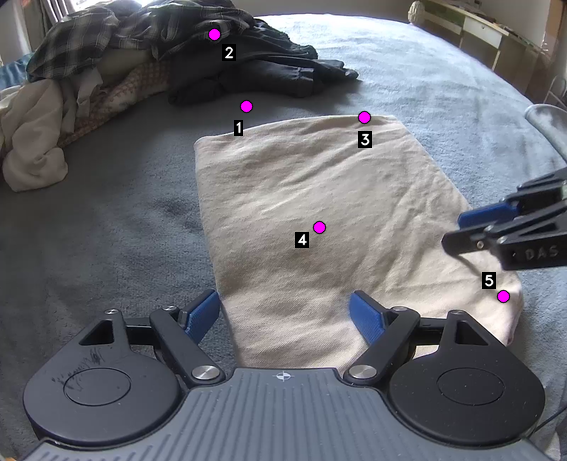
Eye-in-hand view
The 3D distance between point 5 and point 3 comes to 21.4cm.
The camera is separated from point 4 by 17.3cm.
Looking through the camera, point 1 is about 32.3cm away.
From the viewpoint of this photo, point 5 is 14.6cm away.
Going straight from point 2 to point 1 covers 13.8cm.
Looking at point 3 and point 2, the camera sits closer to point 3.
